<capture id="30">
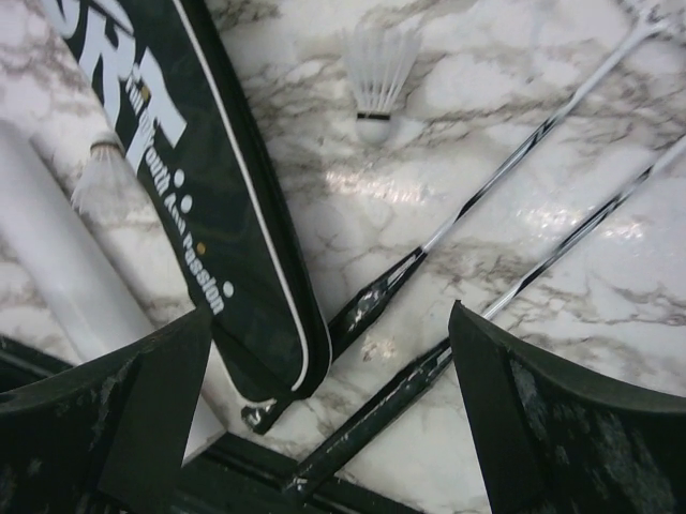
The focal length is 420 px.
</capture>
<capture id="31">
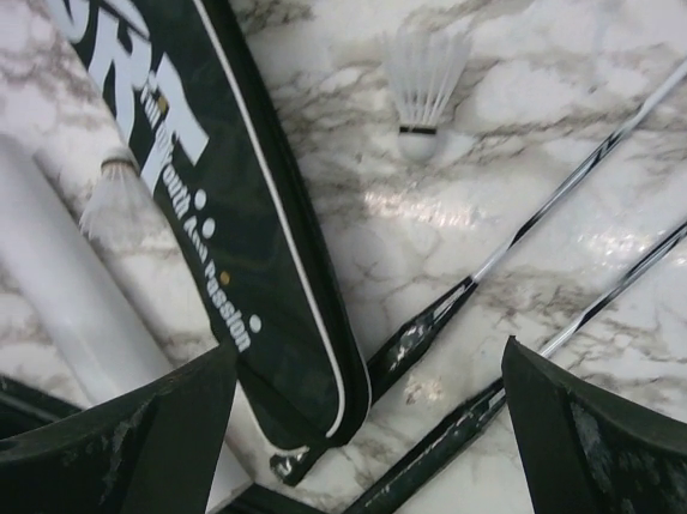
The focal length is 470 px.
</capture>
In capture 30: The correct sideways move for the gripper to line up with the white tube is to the left.
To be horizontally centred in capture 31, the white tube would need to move right.
